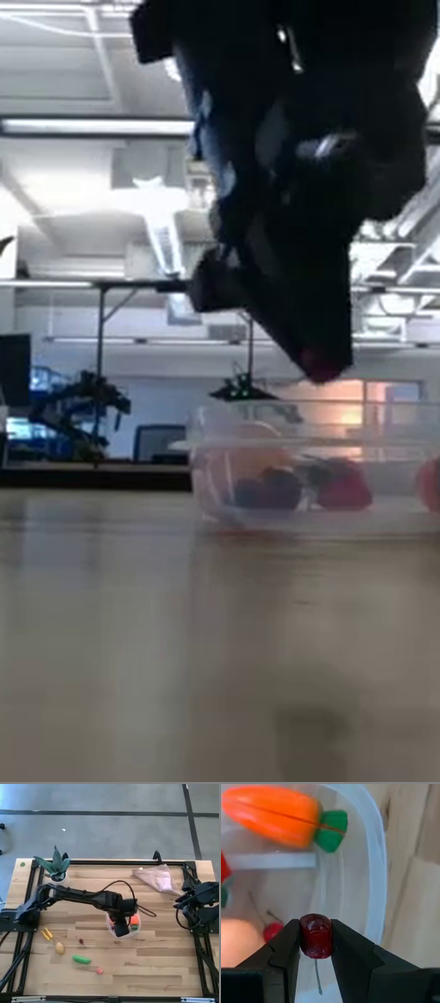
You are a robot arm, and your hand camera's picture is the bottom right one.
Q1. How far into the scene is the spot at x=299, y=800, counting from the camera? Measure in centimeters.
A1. 14.0cm.

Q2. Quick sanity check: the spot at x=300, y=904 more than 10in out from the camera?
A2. No.

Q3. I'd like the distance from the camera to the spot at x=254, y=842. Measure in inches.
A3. 6.1in.

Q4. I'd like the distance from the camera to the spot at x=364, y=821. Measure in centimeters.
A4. 18.3cm.

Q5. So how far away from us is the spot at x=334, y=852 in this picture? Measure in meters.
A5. 0.177m.

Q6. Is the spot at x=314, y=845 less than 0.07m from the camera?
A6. No.

